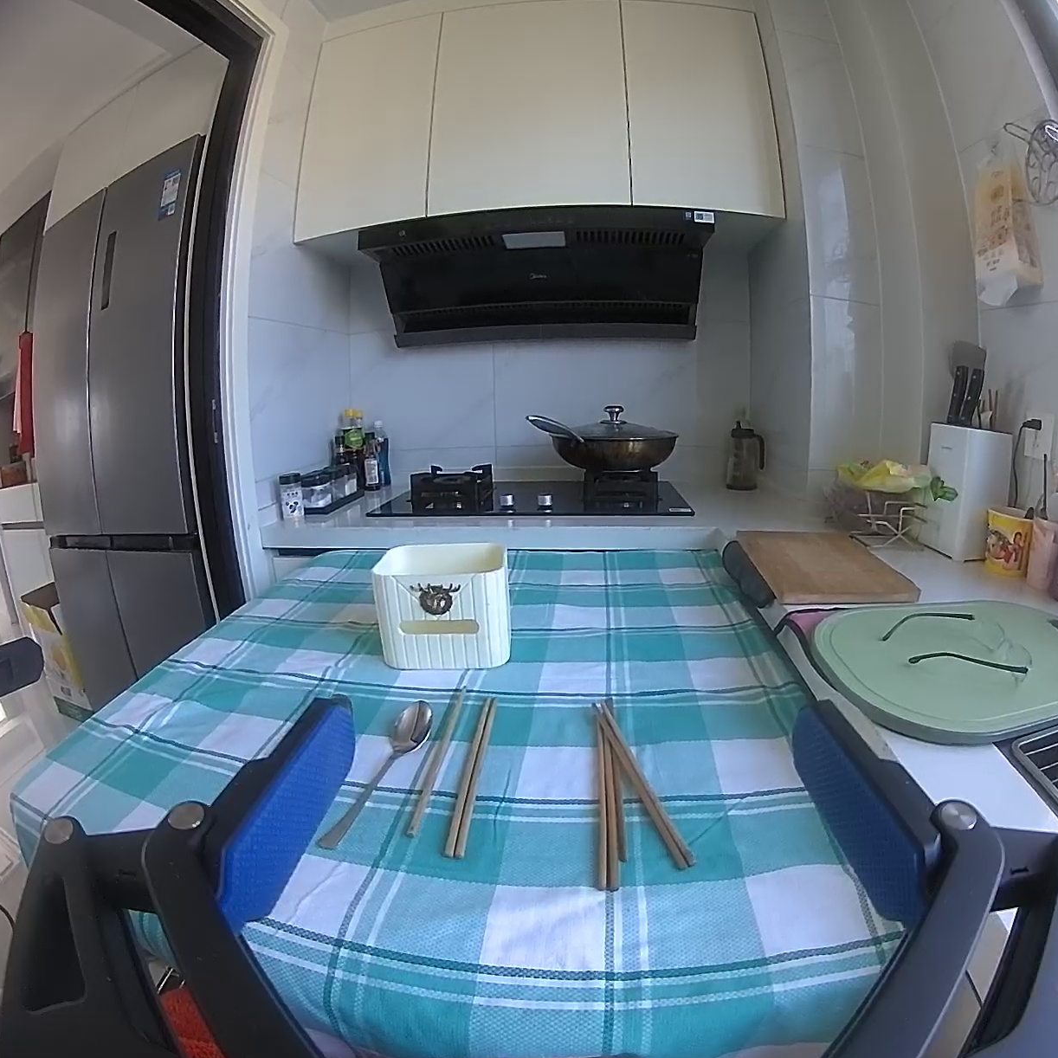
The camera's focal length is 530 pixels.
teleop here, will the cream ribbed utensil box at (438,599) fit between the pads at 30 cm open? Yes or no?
yes
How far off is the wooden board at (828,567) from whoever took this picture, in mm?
It's roughly 719 mm from the lens.
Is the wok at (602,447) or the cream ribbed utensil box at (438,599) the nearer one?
The cream ribbed utensil box, by the look of it.
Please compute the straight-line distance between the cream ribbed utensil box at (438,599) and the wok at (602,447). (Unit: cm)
Somewhere around 68.8 cm.
